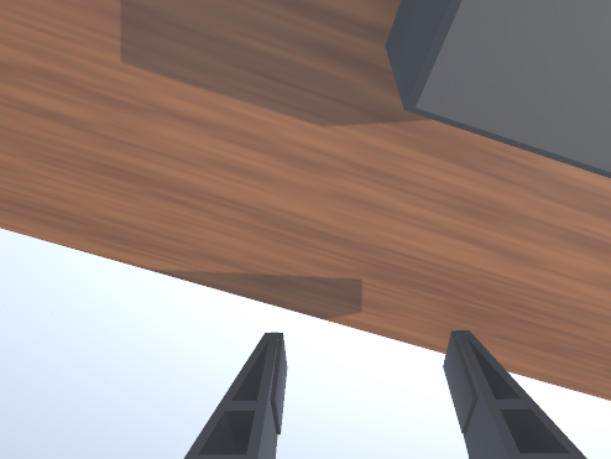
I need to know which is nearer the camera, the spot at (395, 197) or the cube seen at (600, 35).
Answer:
The cube seen at (600, 35).
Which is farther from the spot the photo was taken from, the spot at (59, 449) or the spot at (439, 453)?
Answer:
The spot at (59, 449).
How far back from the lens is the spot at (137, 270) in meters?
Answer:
Around 1.41 m.
